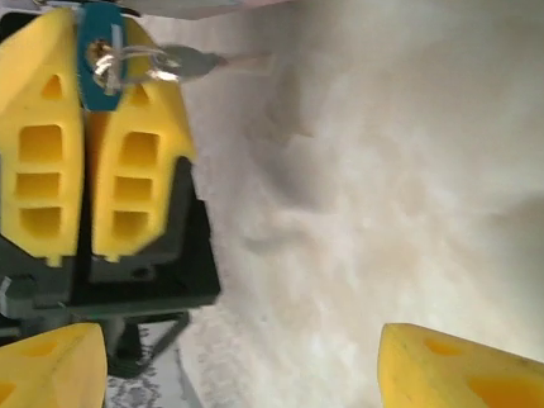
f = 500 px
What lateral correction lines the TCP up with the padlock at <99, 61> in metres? left by 0.032
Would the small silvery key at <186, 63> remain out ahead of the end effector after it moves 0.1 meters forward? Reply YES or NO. NO
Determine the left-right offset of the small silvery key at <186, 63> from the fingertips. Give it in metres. left by 0.013
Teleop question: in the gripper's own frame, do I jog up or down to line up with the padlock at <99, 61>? up
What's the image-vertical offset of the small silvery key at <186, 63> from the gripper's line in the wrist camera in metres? up by 0.040
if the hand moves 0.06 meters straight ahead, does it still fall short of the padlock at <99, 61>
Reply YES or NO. NO
